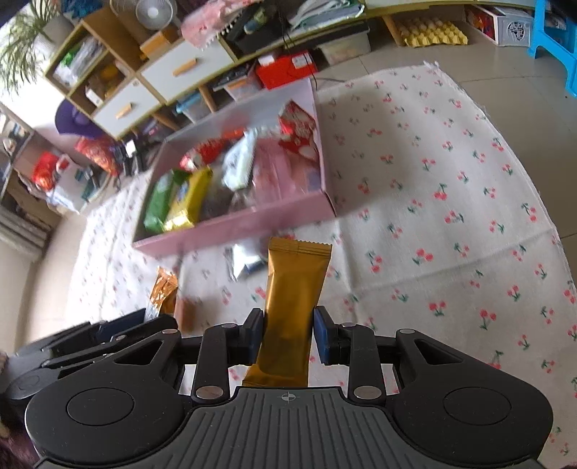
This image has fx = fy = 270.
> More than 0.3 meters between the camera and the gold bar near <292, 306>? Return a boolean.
false
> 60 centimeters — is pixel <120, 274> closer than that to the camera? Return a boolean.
true
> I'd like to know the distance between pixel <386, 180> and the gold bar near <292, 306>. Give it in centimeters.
That's roughly 17.7 centimeters.
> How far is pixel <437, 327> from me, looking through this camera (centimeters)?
It's about 17.5 centimeters away.
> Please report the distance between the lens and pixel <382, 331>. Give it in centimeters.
It's 19.2 centimeters away.
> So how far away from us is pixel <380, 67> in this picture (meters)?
That's 0.787 meters.
